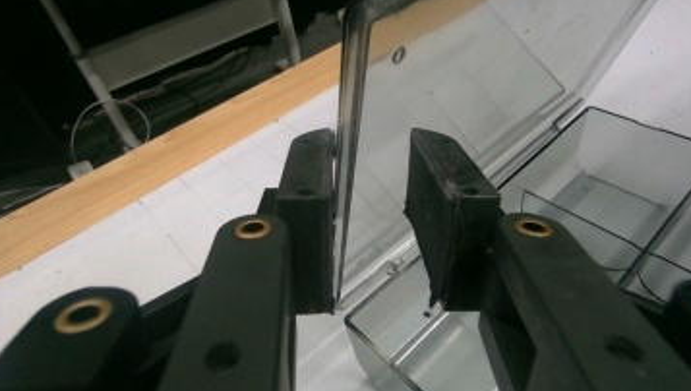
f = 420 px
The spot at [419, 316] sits 20cm from the camera.
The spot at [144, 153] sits 37cm from the camera.
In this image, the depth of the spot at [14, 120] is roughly 128cm.
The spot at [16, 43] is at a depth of 120cm.
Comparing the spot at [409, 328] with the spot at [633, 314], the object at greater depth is the spot at [409, 328].
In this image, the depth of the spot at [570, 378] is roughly 5cm.
